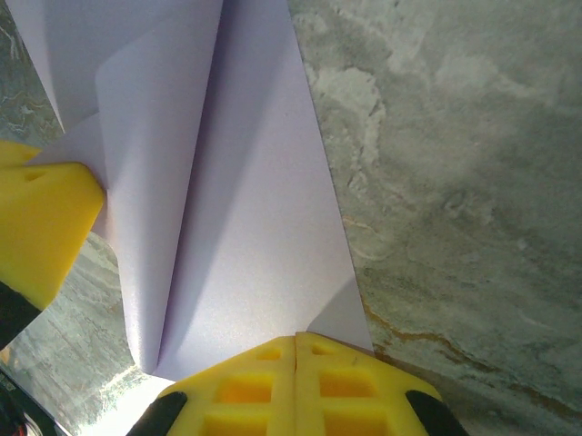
Q1. Which is further off, the point at (525, 212) or the folded sheet at (250, 191)?
a. the folded sheet at (250, 191) b. the point at (525, 212)
A1. a

Q2. what depth is the point at (446, 347) at
a. 0.7 cm b. 1.6 cm c. 7.0 cm d. 3.3 cm
A2. c

Q3. Say the depth of the point at (326, 366).
a. 2.5 cm b. 1.4 cm c. 7.3 cm d. 4.2 cm
A3. c

Q4. Would the point at (285, 364) be more than 4 cm from the camera in this shot?
a. Yes b. No
A4. a

Q5. What's the z-distance of the point at (320, 246) from the camera?
a. 2.9 cm b. 13.3 cm c. 4.8 cm d. 8.0 cm
A5. d

